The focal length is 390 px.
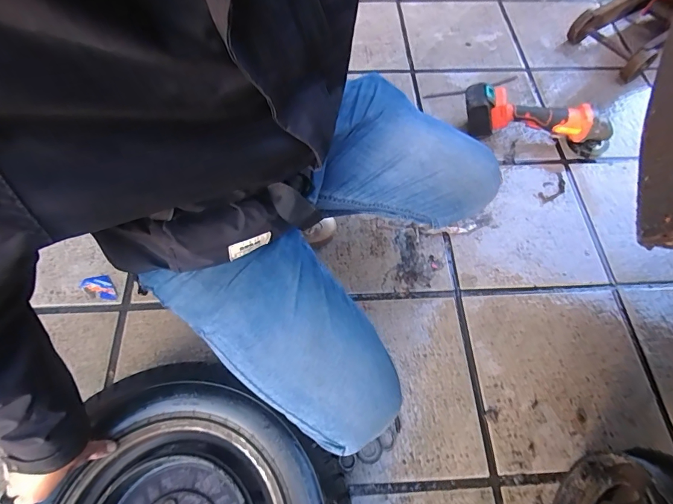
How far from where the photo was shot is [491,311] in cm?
77.8

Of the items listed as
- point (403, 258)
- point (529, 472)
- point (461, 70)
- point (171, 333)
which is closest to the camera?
point (529, 472)

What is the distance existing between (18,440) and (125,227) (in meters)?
0.260

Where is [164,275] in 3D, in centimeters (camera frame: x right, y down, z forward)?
(-21.1, 2.8, 48.0)

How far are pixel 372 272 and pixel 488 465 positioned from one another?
0.395m

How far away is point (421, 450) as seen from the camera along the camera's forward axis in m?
0.662

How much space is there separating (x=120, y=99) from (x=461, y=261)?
2.414 ft

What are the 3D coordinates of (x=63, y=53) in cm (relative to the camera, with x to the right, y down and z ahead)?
(-12.5, -9.1, 17.9)

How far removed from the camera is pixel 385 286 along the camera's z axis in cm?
79.8

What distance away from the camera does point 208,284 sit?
459 mm

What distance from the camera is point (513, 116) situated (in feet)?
3.045

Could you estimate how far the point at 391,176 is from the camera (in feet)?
1.883

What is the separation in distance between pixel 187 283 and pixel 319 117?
0.252m

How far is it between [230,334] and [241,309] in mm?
36

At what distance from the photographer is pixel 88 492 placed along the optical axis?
1.839 feet

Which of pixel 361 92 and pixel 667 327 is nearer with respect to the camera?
pixel 361 92

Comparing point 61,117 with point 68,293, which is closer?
point 61,117

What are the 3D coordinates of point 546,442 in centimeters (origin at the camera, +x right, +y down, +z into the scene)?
(35.9, 32.6, 67.1)

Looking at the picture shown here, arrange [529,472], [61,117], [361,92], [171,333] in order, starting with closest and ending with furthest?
[61,117]
[361,92]
[529,472]
[171,333]

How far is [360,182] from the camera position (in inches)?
22.71

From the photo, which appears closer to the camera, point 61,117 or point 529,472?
point 61,117

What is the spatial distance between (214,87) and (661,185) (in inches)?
18.45

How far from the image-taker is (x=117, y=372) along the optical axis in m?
0.712
